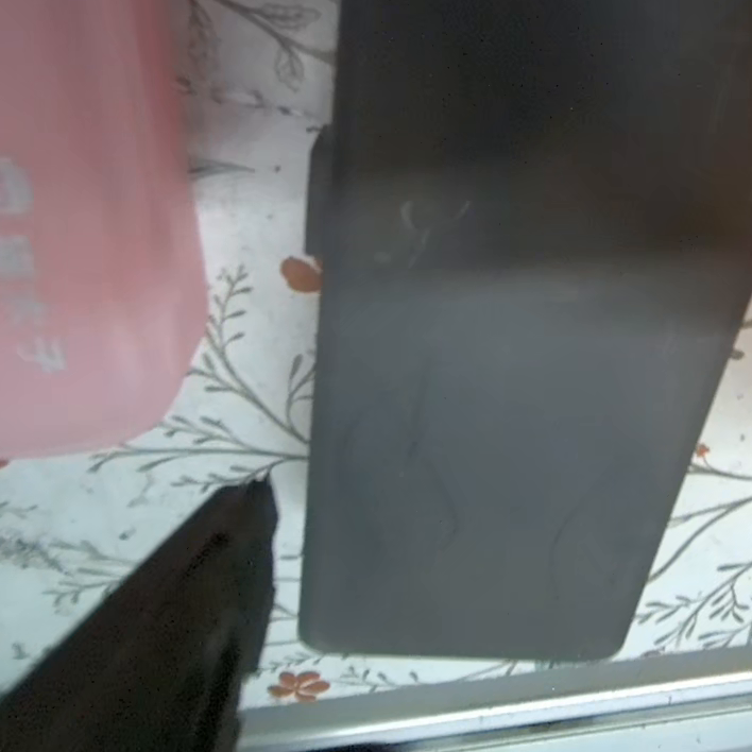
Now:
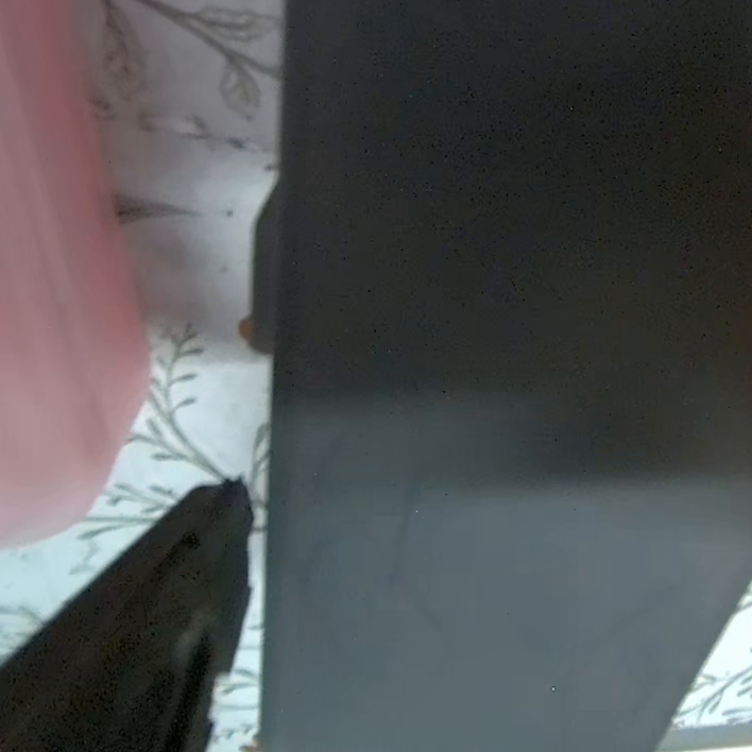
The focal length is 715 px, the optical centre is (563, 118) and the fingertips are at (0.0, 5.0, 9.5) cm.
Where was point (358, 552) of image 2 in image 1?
[384, 426]
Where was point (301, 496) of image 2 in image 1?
[339, 376]
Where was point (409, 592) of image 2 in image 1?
[426, 464]
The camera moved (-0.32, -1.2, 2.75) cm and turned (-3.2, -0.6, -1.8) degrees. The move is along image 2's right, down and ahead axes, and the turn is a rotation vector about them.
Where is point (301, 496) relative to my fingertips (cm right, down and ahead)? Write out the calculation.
In image 1: (339, 376)
Lens distortion: small
Corrected for the turn = (339, 376) rotated by (3.2, 0.6, 1.8) degrees = (344, 324)
Disparity in y = 324 - 496 = -172 px
Pixels from centre = 324 - 118 = 206 px
Depth = (focal length × move down - pixels from centre × move ahead) / disparity = (715 × (-1.2) - 206 × 2.75) / (-172) = (-858 - 566.5) / (-172) = -1424.5 / (-172) = 8.3 cm
Right of the camera ≈ -3.0 cm
Down from the camera ≈ 4.1 cm
From the fingertips = (right, down, depth) - fingertips = (-3.0, 4.1, 8.3) - (0.0, 5.0, 9.5) = (-3.0, -0.9, -1.2) cm
Between the fingers? maybe
